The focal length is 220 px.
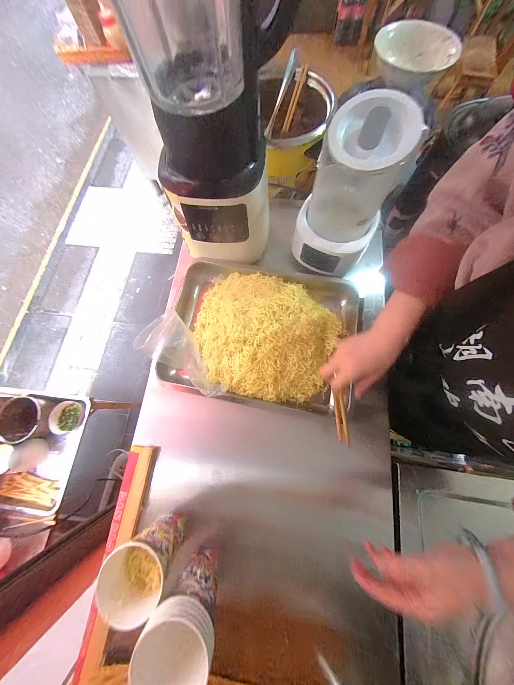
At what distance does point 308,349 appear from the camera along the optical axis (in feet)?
1.39

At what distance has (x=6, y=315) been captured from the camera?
1611 mm

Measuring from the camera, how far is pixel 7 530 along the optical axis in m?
0.73

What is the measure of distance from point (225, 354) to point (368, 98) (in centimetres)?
44.6

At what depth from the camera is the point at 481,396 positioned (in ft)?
0.81

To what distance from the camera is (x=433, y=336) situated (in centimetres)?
36.3

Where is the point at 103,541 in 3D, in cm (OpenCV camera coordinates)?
(-47.6, 61.9, 67.1)

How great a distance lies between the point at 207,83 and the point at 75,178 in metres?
2.52

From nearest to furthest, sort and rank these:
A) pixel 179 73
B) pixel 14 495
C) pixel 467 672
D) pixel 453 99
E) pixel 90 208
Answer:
pixel 179 73, pixel 467 672, pixel 14 495, pixel 453 99, pixel 90 208

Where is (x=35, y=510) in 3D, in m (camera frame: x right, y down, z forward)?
(-0.734, 0.559, 0.717)

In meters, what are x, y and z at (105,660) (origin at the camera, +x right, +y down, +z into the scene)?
(-0.232, 0.488, 0.331)

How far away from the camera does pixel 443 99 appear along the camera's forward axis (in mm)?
1276

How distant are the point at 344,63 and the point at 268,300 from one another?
7.905ft

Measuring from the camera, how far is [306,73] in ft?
1.74

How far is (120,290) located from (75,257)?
0.44 m

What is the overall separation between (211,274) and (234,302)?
12.0cm

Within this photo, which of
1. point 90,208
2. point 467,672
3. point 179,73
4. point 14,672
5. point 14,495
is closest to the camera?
point 179,73

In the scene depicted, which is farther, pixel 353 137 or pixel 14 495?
pixel 14 495

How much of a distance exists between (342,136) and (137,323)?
1.60 meters

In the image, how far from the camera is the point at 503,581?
0.732 feet

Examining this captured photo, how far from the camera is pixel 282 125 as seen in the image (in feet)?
2.11

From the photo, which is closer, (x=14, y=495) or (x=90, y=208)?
(x=14, y=495)

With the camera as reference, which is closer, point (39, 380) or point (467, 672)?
point (467, 672)
